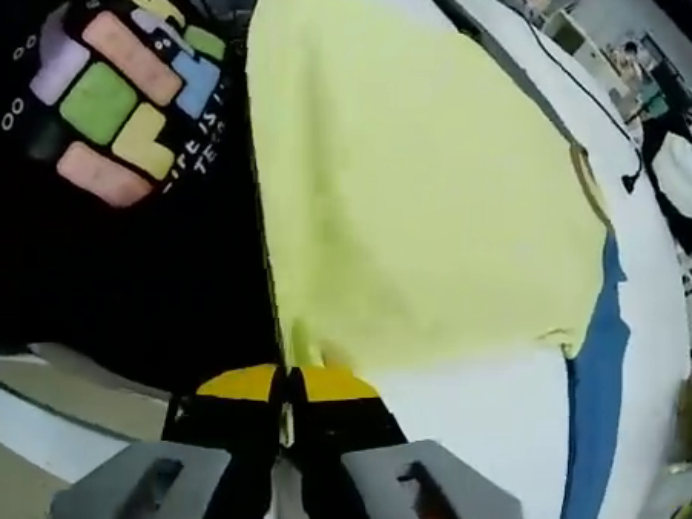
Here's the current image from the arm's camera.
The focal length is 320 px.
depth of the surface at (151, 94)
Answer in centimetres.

Somewhere near 15.6 centimetres.

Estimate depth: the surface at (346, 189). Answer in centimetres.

16.5 centimetres.

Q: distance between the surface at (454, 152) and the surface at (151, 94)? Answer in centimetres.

About 20.7 centimetres apart.

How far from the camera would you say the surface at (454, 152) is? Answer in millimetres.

210 millimetres.

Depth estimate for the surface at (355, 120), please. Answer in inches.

Close to 7.3 inches.

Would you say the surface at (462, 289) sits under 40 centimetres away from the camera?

yes

